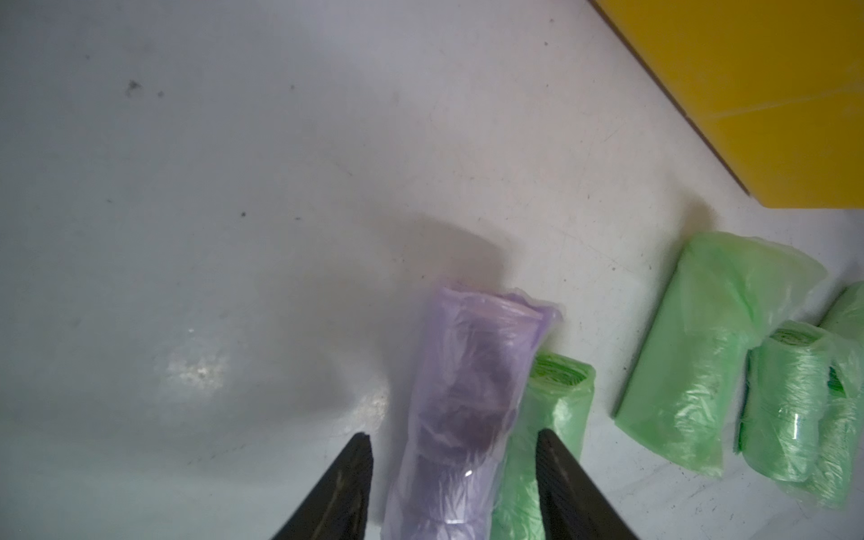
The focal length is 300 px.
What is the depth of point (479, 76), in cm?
10.6
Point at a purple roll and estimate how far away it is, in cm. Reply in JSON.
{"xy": [484, 336], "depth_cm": 9.6}
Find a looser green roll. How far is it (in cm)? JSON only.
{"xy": [739, 285], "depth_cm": 14.3}
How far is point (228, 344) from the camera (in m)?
0.09
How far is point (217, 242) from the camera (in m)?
0.09
